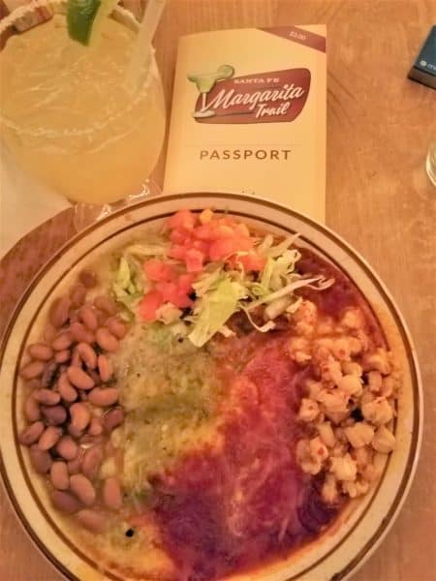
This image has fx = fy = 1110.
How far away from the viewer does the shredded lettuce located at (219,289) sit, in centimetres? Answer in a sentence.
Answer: From the lens, the shredded lettuce located at (219,289) is about 65.1 cm away.
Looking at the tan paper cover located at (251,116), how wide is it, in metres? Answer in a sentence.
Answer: A gripper closing on the tan paper cover located at (251,116) needs an opening of about 0.098 m.
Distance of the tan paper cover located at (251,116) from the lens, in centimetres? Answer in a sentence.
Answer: The estimated depth of the tan paper cover located at (251,116) from the camera is 70.8 cm.
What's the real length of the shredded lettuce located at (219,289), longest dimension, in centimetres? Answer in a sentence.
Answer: The object referred to as the shredded lettuce located at (219,289) is roughly 12.9 cm long.
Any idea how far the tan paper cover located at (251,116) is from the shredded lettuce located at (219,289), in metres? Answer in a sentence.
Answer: The distance of the tan paper cover located at (251,116) from the shredded lettuce located at (219,289) is about 0.125 m.
